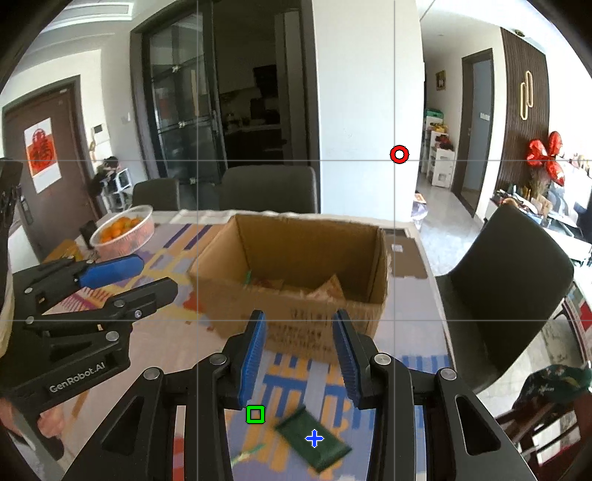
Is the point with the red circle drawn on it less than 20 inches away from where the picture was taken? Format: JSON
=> {"estimate": false}
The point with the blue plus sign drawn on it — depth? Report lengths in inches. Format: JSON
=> {"estimate_in": 8.2}
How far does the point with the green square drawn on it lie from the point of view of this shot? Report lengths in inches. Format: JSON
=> {"estimate_in": 9.6}
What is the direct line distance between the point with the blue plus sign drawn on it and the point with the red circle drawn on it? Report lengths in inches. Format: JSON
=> {"estimate_in": 53.5}
